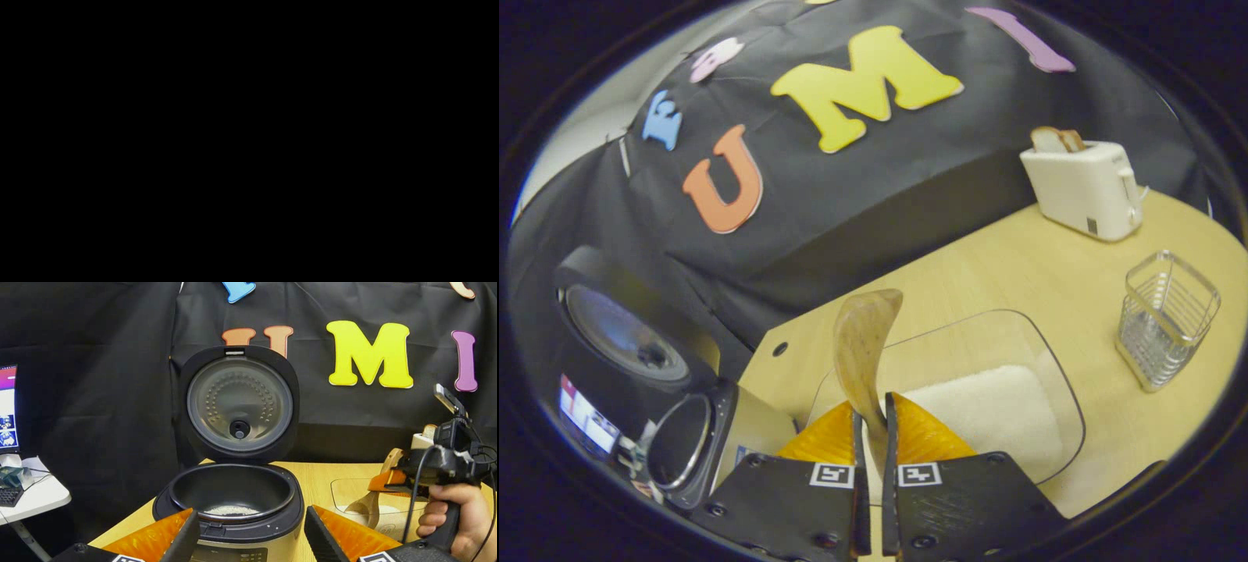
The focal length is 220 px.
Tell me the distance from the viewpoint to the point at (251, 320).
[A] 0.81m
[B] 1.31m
[A] 0.81m
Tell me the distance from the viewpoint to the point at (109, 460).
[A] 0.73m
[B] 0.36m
[A] 0.73m
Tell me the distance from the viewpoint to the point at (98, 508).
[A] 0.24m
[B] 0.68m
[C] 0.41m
[B] 0.68m
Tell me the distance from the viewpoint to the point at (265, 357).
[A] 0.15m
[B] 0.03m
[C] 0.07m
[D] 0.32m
[D] 0.32m
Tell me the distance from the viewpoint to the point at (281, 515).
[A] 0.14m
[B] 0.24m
[B] 0.24m
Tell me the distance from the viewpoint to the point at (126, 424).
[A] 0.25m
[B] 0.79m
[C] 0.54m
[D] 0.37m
[B] 0.79m
